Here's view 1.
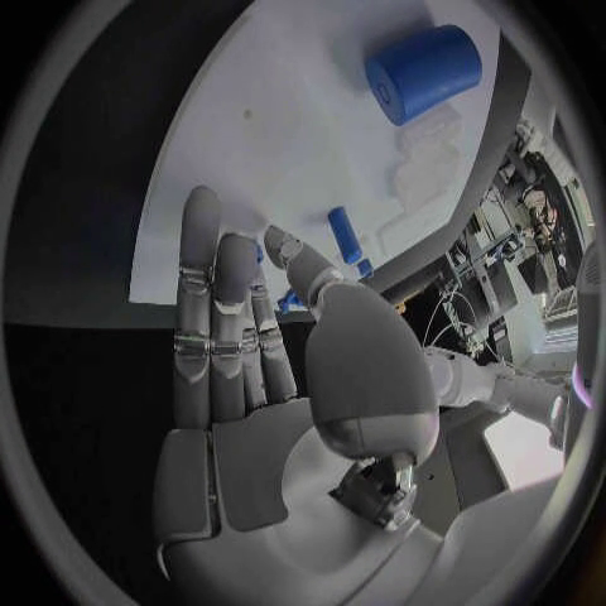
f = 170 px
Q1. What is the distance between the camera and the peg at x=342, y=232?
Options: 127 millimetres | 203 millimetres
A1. 127 millimetres

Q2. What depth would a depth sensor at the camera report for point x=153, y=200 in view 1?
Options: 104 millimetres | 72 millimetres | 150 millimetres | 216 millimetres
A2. 72 millimetres

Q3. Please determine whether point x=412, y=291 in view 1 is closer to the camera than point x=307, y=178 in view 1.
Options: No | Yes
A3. No

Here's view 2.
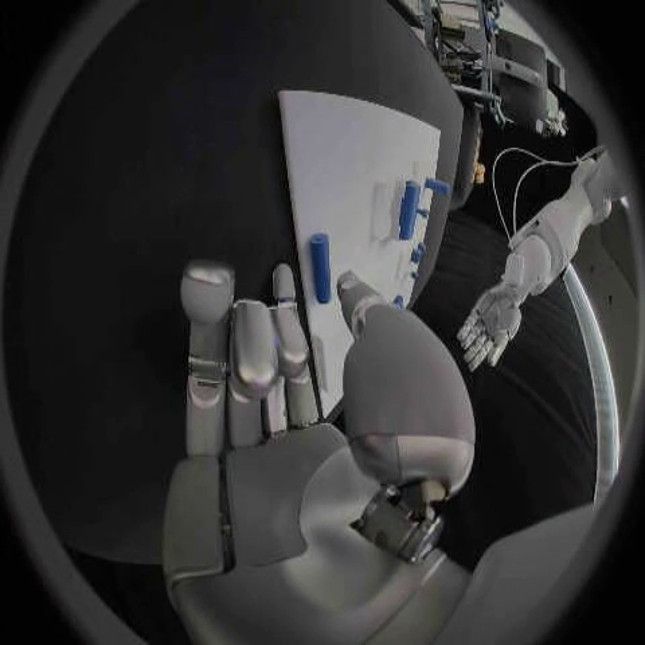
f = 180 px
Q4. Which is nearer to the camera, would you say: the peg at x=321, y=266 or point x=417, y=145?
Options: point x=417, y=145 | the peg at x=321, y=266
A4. the peg at x=321, y=266

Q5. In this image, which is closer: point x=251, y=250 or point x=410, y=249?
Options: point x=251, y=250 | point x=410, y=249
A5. point x=251, y=250

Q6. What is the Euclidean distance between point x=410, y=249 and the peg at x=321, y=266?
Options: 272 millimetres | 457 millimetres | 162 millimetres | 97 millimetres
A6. 272 millimetres

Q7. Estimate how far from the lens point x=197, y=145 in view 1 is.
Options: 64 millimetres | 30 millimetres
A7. 64 millimetres

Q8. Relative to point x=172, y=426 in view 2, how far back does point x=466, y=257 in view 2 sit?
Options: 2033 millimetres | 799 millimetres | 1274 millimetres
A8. 1274 millimetres

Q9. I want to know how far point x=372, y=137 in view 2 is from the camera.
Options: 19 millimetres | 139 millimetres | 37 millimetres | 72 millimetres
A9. 139 millimetres

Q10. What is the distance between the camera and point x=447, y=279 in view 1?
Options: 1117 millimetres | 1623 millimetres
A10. 1117 millimetres

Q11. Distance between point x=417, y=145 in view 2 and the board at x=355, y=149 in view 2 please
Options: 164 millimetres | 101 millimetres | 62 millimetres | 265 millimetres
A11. 164 millimetres

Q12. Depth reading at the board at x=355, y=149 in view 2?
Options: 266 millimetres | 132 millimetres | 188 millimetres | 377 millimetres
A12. 132 millimetres

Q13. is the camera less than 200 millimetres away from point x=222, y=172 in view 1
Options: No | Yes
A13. Yes

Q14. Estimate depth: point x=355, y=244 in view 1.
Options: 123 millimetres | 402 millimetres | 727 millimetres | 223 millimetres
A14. 123 millimetres

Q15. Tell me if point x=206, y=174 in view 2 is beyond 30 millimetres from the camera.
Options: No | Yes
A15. Yes

